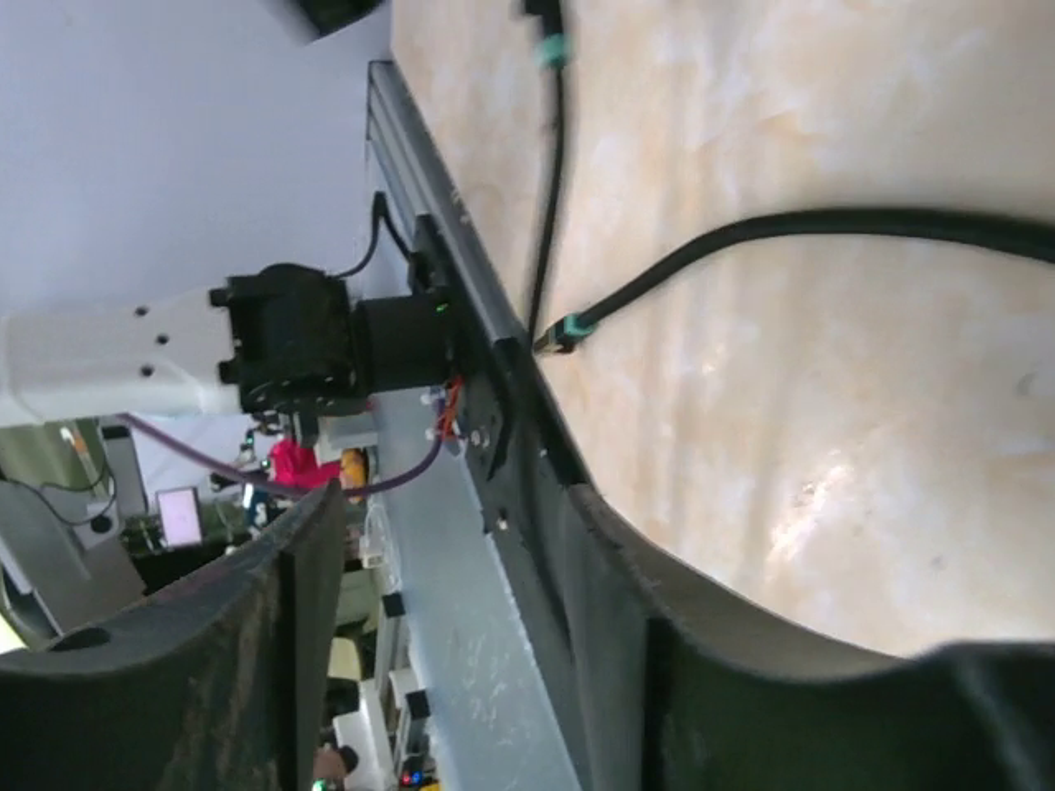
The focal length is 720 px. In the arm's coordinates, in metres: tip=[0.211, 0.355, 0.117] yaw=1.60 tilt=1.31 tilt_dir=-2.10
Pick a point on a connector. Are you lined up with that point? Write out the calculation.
Connector: at (566, 333)
Spot straight below the gripper: (847, 442)
Gap right in the picture ≈ -0.151 m
Gap up in the picture ≈ -0.007 m (measured in the arm's xy plane; from this camera angle, the point appears above the landing spot)
Picture right, in the arm's axes = (cos(yaw), sin(yaw)) = (cos(1.60), sin(1.60)) = (-0.029, 1.000)
Picture up, in the arm's axes = (-sin(yaw), cos(yaw)) = (-1.000, -0.029)
Move = gap right * picture right + gap up * picture up = -0.151 * (-0.029, 1.000) + (-0.007) * (-1.000, -0.029) = (0.011, -0.151) m
Target = tip + move = (0.211, 0.355) + (0.011, -0.151) = (0.222, 0.204) m
Distance to move = sqrt(0.011^2 + (-0.151)^2) = 0.151 m
Lined up (within 0.02 m)? 0.151 >= 0.02, so no
